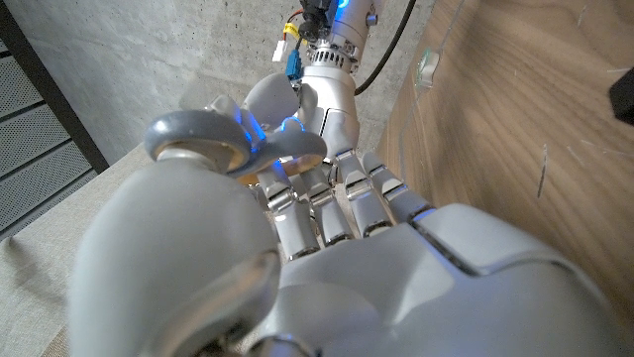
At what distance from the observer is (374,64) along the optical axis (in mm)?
678

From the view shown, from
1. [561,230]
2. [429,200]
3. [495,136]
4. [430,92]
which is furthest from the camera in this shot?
[430,92]

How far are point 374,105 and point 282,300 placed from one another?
77.6cm

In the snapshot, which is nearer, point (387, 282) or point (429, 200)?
point (387, 282)

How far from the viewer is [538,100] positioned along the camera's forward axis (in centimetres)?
17.6

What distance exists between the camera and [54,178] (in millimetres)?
1131

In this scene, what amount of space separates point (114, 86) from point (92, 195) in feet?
2.08

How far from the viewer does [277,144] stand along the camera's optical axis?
0.12m

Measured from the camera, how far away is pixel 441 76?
392 millimetres

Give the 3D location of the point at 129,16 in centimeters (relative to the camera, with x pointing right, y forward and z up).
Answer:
(-64.1, 77.5, 54.0)

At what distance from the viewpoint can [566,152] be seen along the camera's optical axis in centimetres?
14.5

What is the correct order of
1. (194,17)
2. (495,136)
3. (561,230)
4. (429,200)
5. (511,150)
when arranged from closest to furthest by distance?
(561,230)
(511,150)
(495,136)
(429,200)
(194,17)

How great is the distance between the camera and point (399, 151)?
1.740 ft

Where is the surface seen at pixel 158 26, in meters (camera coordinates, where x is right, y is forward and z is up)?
(-0.536, 0.768, 0.504)

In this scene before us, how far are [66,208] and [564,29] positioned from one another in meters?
0.94

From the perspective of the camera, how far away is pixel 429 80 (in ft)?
1.41

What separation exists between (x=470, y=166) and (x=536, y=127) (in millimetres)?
74

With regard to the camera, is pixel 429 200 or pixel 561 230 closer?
pixel 561 230

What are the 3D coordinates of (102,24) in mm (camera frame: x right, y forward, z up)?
(-776, 817, 543)

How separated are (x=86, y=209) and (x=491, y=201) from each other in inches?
33.35

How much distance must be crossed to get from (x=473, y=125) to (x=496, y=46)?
85mm

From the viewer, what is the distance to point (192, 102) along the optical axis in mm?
929

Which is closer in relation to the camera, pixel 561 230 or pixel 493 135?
pixel 561 230
